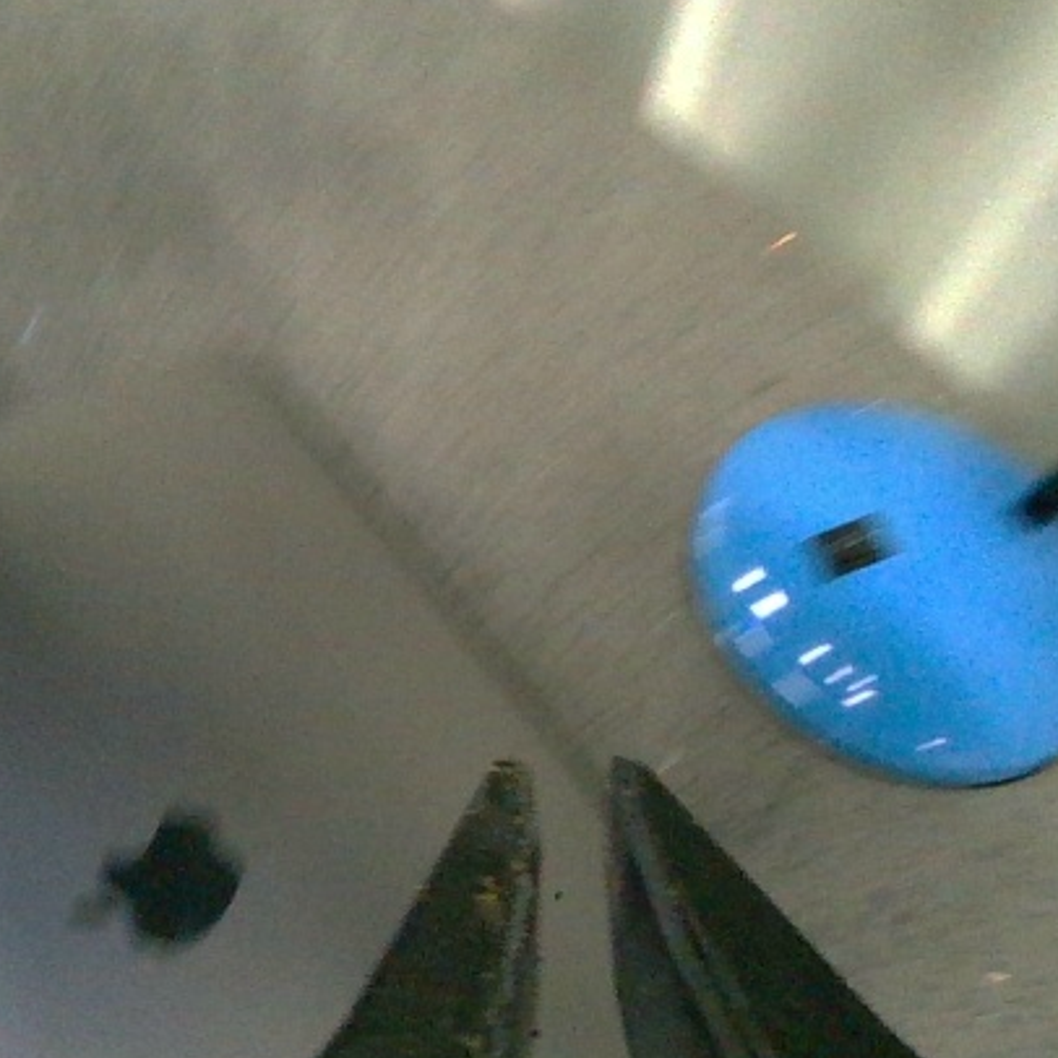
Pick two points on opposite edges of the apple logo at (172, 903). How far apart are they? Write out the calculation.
Real size ≈ 2.4 cm
Edge pixels: (134, 854), (198, 937)
Size in pixels = √((198 − 134)² + (937 − 854)²) = 105 px
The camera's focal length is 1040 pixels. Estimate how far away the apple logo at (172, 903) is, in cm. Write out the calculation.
Depth = focal length × real size ÷ size in pixels = 1040 × 2.4 ÷ 105 = 23.8 cm
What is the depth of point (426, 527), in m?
0.299
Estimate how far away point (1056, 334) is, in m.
0.380
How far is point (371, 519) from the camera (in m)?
0.297
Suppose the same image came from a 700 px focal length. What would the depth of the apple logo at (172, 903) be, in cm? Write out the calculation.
Depth = focal length × real size ÷ size in pixels = 700 × 2.4 ÷ 105 = 16.0 cm
